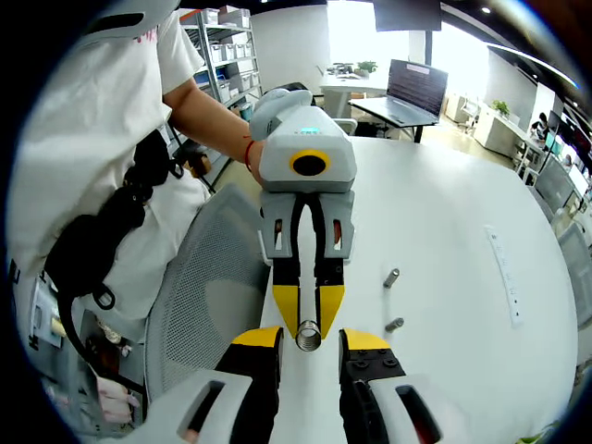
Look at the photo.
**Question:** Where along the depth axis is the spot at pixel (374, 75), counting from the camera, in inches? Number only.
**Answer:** 86.3

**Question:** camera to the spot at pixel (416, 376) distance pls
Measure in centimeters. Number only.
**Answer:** 5.1

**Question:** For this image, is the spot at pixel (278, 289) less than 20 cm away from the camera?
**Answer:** Yes.

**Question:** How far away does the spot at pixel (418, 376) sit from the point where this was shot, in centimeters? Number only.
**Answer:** 5.0

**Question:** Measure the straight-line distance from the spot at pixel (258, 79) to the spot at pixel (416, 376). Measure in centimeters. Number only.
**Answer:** 365.7

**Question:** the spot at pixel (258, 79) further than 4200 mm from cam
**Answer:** No.

